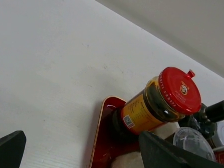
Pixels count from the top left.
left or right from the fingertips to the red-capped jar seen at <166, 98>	Right
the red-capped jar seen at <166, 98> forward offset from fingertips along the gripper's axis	7.6cm
